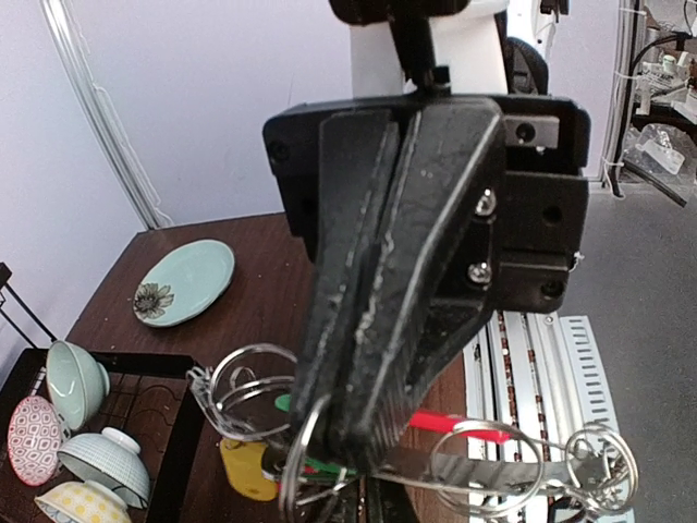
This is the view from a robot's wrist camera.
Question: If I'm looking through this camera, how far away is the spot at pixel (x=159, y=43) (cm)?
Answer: 51.9 cm

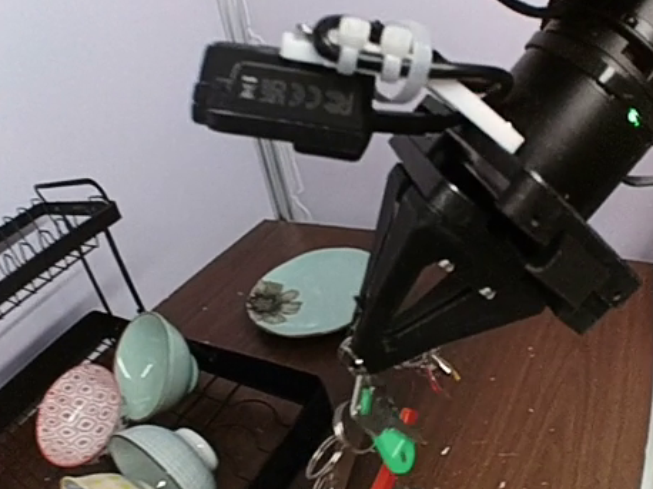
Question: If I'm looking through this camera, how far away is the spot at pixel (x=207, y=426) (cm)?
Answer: 47.0 cm

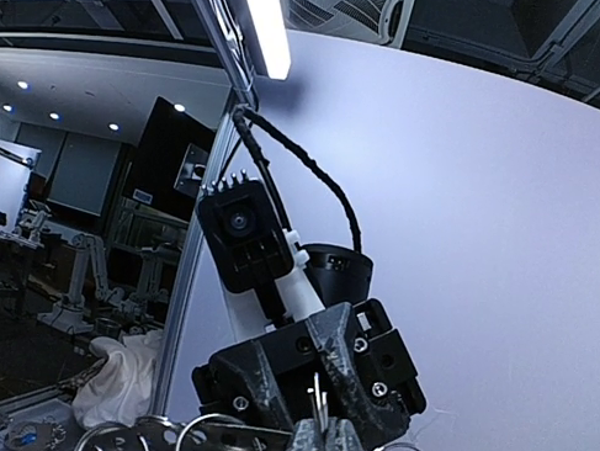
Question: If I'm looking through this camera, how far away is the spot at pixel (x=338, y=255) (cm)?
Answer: 27.8 cm

